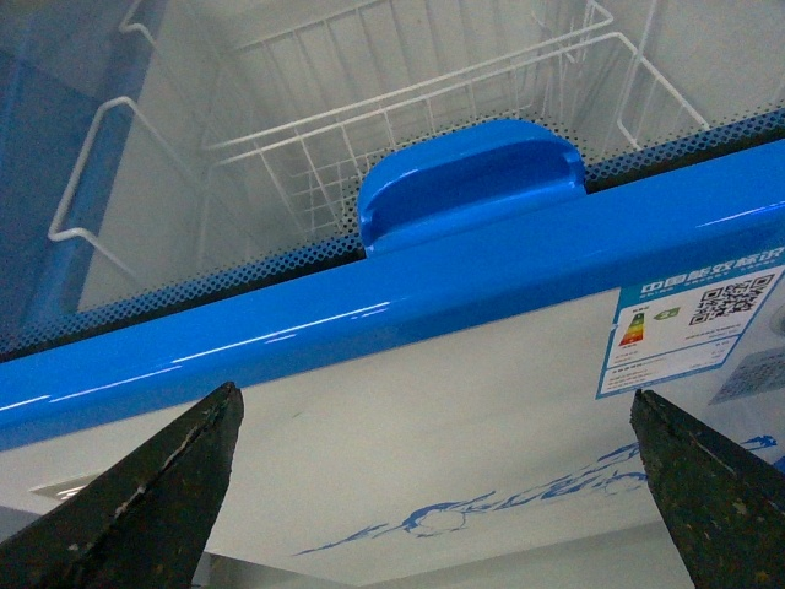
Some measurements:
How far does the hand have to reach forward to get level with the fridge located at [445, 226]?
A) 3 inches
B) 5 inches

A

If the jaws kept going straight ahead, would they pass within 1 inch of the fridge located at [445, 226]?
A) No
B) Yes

B

